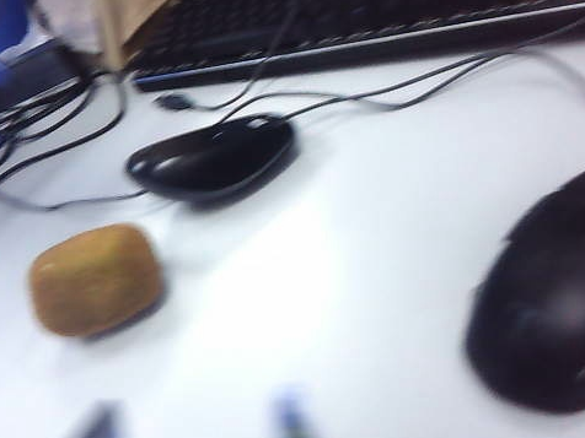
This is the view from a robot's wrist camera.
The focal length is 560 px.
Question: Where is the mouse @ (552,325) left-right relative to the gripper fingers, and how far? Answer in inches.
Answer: Best guess: 4 in to the right.

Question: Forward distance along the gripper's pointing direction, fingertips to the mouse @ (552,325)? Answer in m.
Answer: It's 0.08 m.

